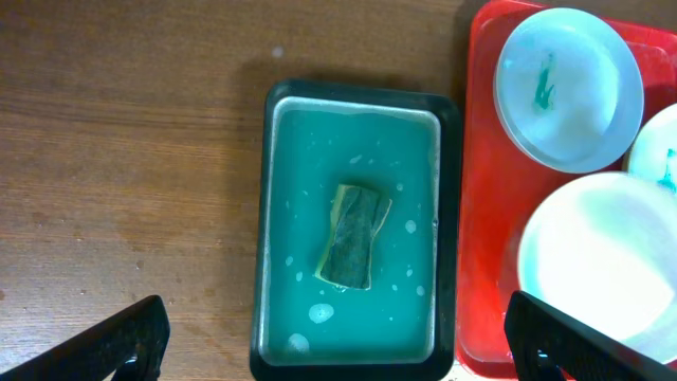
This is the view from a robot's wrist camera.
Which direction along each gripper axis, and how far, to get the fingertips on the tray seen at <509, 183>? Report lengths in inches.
You'd move 7.4in right, 3.4in down and 10.8in forward.
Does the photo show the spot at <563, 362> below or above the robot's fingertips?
In the photo, the spot at <563, 362> is below the robot's fingertips.
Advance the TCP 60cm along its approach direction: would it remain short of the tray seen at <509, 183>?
no
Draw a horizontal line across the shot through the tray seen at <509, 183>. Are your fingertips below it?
Yes.
